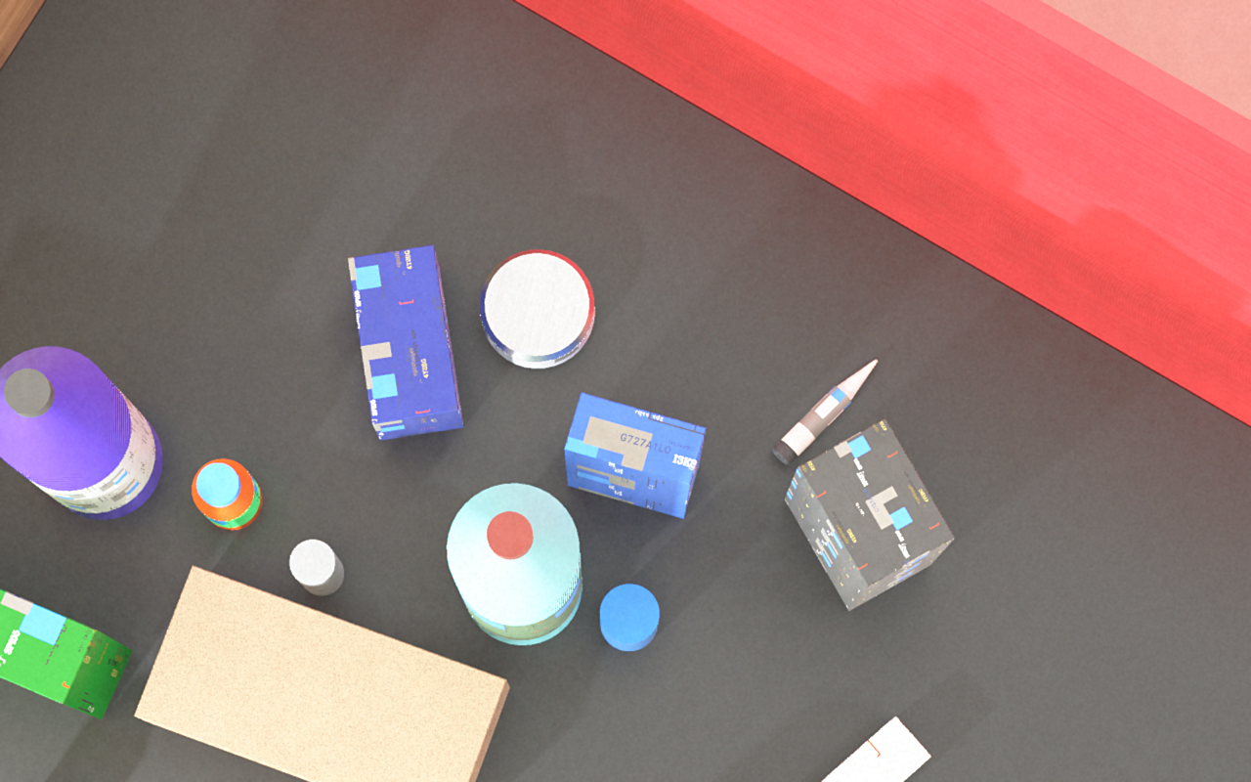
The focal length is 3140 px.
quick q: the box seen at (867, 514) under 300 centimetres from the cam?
Yes.
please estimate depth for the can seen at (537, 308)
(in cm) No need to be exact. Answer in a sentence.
It's about 232 centimetres away.
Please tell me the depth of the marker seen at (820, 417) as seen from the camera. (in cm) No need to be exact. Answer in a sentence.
The depth is 232 centimetres.
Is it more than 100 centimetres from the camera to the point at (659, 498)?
Yes.
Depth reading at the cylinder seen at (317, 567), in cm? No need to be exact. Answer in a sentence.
I'd say 224 centimetres.
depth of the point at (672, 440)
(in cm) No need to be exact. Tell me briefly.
215 centimetres or so.
